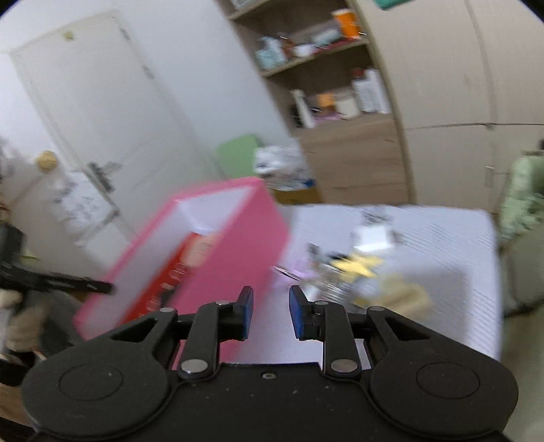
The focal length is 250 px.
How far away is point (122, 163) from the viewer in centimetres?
124.9

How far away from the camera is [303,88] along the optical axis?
1102mm

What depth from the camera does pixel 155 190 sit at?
143.5 centimetres

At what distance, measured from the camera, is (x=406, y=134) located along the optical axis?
0.783 m

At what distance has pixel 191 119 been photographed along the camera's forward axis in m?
1.602

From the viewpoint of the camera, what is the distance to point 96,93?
3.450 feet

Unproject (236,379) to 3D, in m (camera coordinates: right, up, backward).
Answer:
(-0.008, -0.034, -0.053)

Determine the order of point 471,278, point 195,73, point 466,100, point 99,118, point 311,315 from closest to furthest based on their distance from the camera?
point 311,315 → point 471,278 → point 466,100 → point 99,118 → point 195,73

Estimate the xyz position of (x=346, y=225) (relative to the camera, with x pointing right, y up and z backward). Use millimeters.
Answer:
(110, 15, -347)

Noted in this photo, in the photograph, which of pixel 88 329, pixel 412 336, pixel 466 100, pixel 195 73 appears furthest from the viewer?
pixel 195 73

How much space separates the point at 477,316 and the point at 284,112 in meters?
1.080

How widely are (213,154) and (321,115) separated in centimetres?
99.1

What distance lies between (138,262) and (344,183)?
0.971 metres

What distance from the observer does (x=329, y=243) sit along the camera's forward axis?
336 mm

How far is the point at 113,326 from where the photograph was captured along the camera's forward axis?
1.067ft

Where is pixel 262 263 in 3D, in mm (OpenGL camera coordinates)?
(-7, -35, -326)

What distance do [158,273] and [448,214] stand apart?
0.449 meters

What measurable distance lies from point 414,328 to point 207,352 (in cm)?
6.7

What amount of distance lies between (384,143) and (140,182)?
130.6 cm

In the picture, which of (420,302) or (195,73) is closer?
(420,302)

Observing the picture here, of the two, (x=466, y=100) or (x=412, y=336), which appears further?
(x=466, y=100)

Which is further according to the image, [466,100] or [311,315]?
[466,100]

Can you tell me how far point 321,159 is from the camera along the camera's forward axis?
3.542 feet
